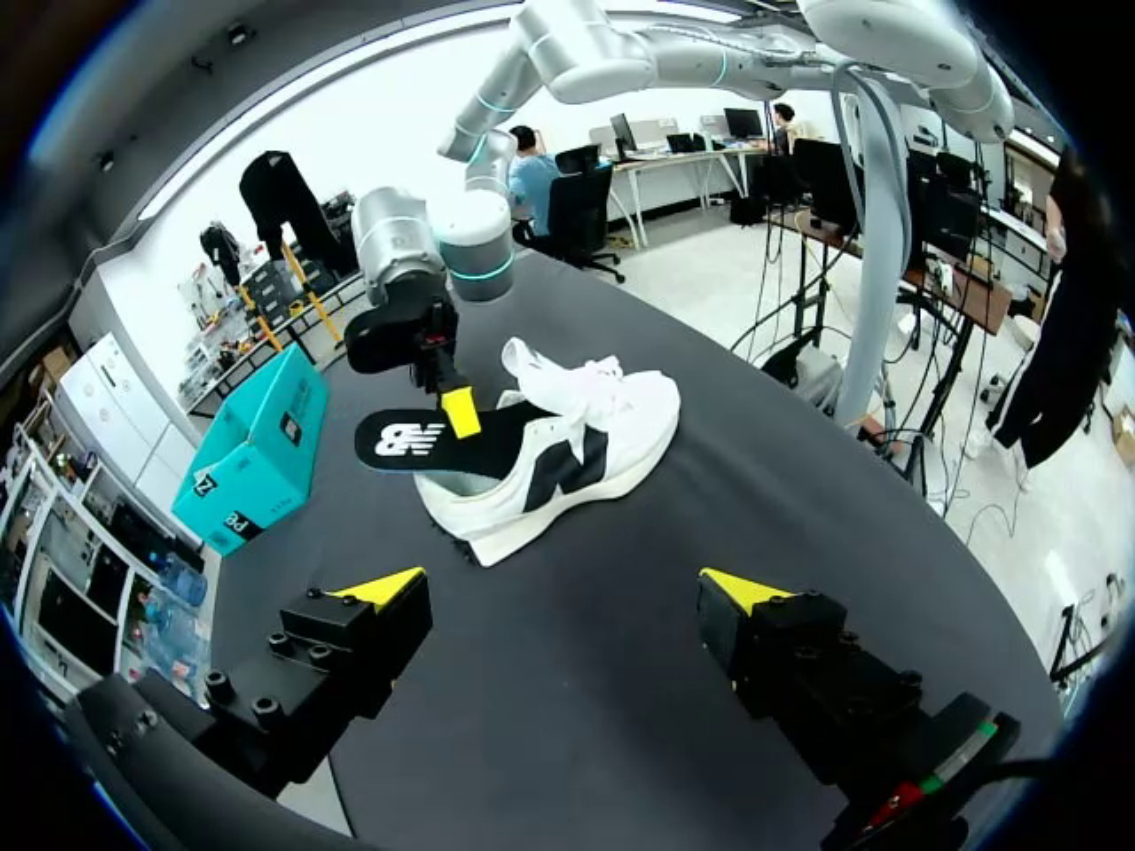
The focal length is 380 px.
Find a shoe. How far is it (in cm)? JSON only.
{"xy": [609, 426], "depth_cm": 36.2}
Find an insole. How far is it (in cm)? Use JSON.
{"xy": [396, 442], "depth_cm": 30.3}
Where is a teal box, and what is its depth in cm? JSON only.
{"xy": [254, 465], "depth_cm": 43.8}
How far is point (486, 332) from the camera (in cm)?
73.4
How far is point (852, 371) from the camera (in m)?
0.67
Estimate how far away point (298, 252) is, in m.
2.05
